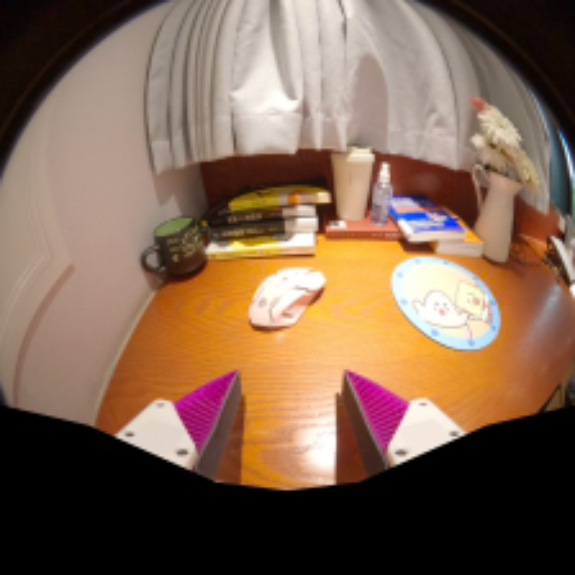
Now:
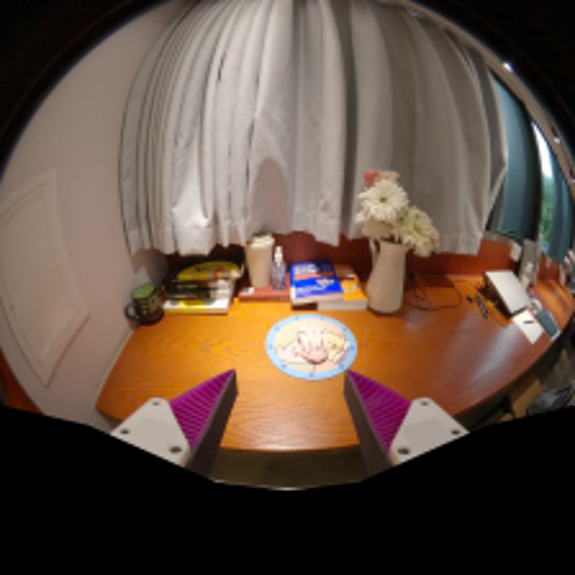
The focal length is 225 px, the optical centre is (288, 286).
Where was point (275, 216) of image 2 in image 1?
[373, 127]
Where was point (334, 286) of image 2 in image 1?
[451, 222]
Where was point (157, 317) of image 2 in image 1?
[196, 266]
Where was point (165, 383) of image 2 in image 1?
hidden
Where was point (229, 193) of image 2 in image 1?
[323, 80]
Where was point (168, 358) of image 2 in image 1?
[222, 333]
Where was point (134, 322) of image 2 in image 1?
[158, 277]
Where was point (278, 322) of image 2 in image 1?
[396, 266]
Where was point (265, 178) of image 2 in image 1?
[366, 75]
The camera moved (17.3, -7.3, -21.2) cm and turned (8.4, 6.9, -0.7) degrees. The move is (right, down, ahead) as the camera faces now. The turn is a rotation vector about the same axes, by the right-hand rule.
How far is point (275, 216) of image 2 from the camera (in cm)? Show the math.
Same point in image 1: (373, 127)
Lens distortion: too large to triangulate
Estimated depth ~ 63.3 cm
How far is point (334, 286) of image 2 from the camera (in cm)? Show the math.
Same point in image 1: (451, 222)
Lens distortion: too large to triangulate
Estimated depth ~ 64.1 cm
